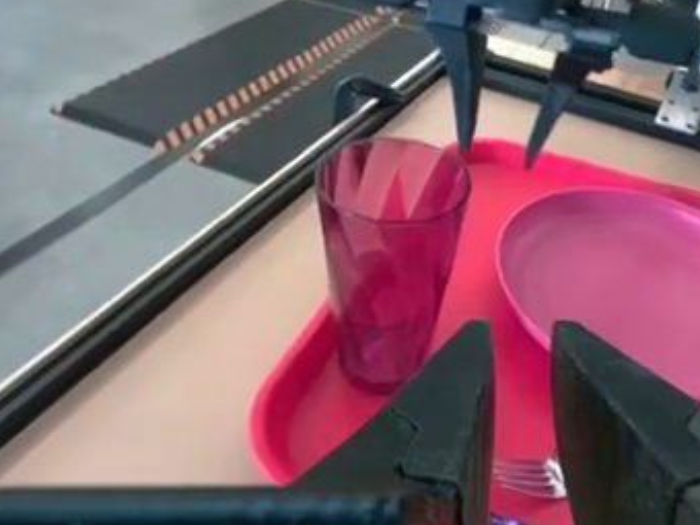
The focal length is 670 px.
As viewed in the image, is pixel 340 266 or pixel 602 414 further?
pixel 340 266

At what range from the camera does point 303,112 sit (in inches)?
103.51

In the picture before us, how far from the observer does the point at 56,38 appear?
3.06 m

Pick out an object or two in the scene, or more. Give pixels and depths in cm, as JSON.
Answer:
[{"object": "cup", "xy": [392, 258], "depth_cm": 38.7}]

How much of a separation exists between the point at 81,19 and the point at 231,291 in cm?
306.9

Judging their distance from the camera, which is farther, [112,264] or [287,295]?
[112,264]

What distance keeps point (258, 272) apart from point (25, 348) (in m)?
1.36

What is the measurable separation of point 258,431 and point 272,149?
2.06 meters

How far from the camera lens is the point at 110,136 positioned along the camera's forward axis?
247.0 centimetres

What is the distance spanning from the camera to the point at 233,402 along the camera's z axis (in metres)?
0.48

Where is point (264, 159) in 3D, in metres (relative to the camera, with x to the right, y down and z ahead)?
(-0.283, -0.358, 2.371)

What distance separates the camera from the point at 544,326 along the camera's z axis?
50.9cm

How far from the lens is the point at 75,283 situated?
6.263 feet

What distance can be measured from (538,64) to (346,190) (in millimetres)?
597

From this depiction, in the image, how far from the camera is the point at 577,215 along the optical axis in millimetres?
620

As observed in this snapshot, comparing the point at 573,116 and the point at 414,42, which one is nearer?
the point at 573,116

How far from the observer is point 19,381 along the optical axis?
0.47 metres

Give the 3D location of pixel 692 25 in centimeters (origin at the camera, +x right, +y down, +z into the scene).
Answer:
(17.7, -12.3, 31.6)
